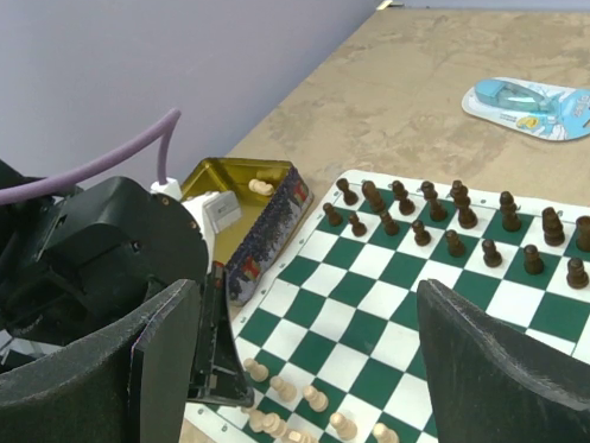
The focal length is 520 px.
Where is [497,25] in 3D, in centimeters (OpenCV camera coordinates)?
(27.7, -26.6, 69.8)

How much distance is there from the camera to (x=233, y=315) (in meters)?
0.561

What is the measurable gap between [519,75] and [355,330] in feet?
1.225

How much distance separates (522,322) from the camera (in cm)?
40.5

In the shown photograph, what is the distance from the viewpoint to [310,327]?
19.71 inches

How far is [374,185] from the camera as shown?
0.546 m

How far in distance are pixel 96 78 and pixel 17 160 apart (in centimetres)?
14.5

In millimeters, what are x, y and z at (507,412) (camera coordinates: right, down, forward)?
(34, 30, 80)

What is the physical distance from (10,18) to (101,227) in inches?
19.44

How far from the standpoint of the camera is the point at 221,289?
389mm

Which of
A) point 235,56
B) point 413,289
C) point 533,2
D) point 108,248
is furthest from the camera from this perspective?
point 235,56

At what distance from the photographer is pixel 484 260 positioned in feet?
1.489

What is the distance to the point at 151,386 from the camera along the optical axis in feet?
0.344

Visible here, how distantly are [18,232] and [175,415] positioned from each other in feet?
0.657

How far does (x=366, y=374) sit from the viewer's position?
1.439ft

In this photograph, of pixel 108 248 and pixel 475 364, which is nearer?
pixel 475 364

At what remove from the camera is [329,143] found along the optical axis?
0.691 meters

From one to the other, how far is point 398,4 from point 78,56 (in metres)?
0.535

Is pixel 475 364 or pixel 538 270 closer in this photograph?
pixel 475 364

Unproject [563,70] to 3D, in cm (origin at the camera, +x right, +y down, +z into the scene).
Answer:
(30.6, -17.1, 57.9)

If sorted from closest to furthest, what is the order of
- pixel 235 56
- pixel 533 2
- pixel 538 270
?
1. pixel 538 270
2. pixel 533 2
3. pixel 235 56

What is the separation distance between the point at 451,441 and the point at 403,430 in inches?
12.06

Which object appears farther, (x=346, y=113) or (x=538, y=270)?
(x=346, y=113)
